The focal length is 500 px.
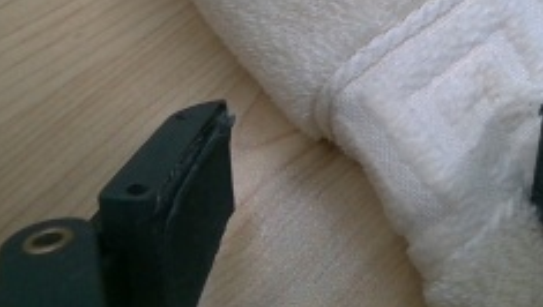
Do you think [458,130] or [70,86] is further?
[70,86]

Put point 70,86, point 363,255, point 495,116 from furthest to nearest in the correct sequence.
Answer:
point 70,86, point 363,255, point 495,116

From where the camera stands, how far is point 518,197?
0.09 m

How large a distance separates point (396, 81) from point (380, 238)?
0.04 meters

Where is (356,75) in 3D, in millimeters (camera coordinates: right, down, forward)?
(18, -16, 102)

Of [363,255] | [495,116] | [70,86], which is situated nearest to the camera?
[495,116]

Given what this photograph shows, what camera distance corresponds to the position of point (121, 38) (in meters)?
0.15

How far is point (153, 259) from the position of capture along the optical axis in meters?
0.07

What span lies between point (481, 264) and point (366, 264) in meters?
0.04

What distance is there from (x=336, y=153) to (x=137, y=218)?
2.90 inches

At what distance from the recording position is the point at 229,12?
114 mm

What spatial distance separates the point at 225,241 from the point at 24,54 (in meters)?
0.08

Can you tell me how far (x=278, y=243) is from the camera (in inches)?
4.92

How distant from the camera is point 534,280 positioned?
0.09 m

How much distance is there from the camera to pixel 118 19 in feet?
0.50

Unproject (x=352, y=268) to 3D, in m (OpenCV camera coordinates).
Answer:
(0.020, 0.028, 0.122)

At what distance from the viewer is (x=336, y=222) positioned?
0.13 m

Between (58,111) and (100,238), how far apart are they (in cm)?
8.0

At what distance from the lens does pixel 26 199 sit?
13.1 centimetres

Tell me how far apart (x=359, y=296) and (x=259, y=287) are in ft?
0.08

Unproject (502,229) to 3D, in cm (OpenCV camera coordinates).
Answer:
(4.1, 1.4, 8.7)

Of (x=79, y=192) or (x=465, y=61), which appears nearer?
(x=465, y=61)

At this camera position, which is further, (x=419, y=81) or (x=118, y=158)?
(x=118, y=158)
